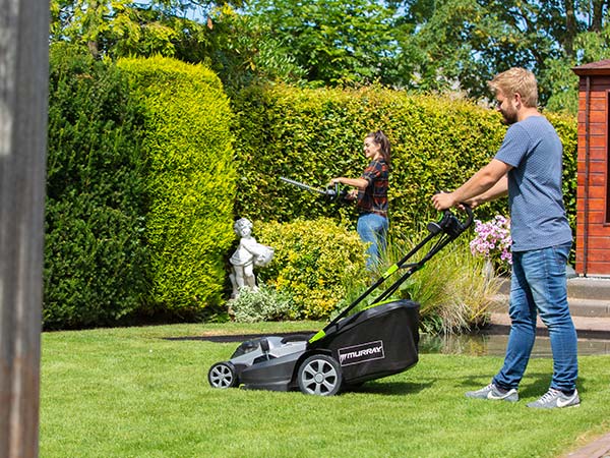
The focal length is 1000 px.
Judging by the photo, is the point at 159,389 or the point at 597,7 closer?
the point at 159,389

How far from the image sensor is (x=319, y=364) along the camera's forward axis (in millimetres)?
6047

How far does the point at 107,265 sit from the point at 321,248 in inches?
96.8

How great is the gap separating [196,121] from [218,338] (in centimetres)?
274

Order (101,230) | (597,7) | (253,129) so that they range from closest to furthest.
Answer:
(101,230) → (253,129) → (597,7)

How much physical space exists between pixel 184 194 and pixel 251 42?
3.54 meters

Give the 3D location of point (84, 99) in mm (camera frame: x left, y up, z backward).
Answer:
(2254, 1328, -10211)

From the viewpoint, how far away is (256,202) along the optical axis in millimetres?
12094

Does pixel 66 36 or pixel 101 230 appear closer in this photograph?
pixel 101 230

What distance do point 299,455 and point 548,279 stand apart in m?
1.87

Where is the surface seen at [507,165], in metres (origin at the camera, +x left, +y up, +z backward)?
(-1.15, 0.36, -5.64)

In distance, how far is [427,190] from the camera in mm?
14180

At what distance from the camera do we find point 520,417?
5457 millimetres

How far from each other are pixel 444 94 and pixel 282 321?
20.7 ft

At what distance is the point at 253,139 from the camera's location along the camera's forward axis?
1206cm

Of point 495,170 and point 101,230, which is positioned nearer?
point 495,170

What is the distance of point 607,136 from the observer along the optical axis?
13.9 m

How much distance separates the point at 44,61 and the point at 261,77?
11.7 meters

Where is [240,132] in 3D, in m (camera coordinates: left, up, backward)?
(0.77, 1.15, -11.90)

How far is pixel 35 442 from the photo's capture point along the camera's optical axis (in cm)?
174

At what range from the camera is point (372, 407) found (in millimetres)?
5758

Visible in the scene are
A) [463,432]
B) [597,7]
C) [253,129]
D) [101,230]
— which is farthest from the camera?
[597,7]

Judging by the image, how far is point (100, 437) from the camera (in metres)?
5.00
